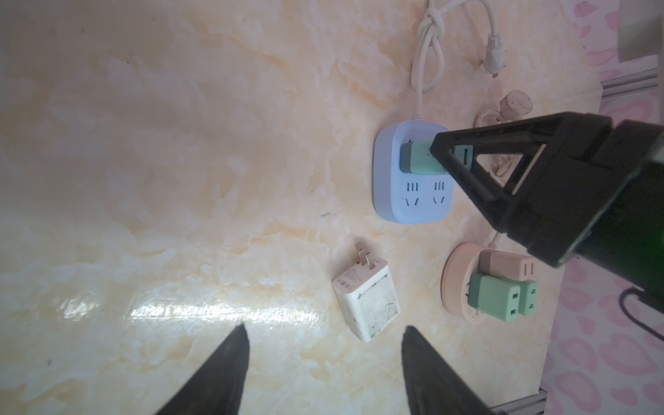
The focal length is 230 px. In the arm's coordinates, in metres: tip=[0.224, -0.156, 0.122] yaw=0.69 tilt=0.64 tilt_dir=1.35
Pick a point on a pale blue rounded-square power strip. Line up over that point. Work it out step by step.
Pale blue rounded-square power strip: at (411, 197)
Where the gripper would land: (254, 260)
Offset right in the image: about 0.148 m
Offset up in the image: about 0.046 m
Image right, in the arm's axes = (cos(yaw), sin(yaw)) = (cos(0.69), sin(0.69)) = (0.771, 0.637)
Image up, in the arm's axes = (-sin(yaw), cos(yaw)) = (-0.637, 0.771)
Move = offset right * image right + offset up * image up = 0.148 * (0.771, 0.637) + 0.046 * (-0.637, 0.771) = (0.085, 0.130) m
Target = tip + move = (0.224, -0.156) + (0.085, 0.130) = (0.309, -0.026) m
Distance to move = sqrt(0.085^2 + 0.130^2) = 0.155 m
Lined up already (within 0.02 m)? 0.155 >= 0.02, so no
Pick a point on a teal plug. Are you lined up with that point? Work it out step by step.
Teal plug: at (494, 293)
Where the gripper would land: (254, 260)
Offset right in the image: about 0.263 m
Offset up in the image: about -0.061 m
Image right, in the arm's axes = (cos(yaw), sin(yaw)) = (cos(0.69), sin(0.69)) = (0.771, 0.637)
Image up, in the arm's axes = (-sin(yaw), cos(yaw)) = (-0.637, 0.771)
Move = offset right * image right + offset up * image up = 0.263 * (0.771, 0.637) + (-0.061) * (-0.637, 0.771) = (0.242, 0.121) m
Target = tip + move = (0.224, -0.156) + (0.242, 0.121) = (0.466, -0.035) m
Distance to move = sqrt(0.242^2 + 0.121^2) = 0.271 m
Lined up (within 0.02 m)? 0.271 >= 0.02, so no
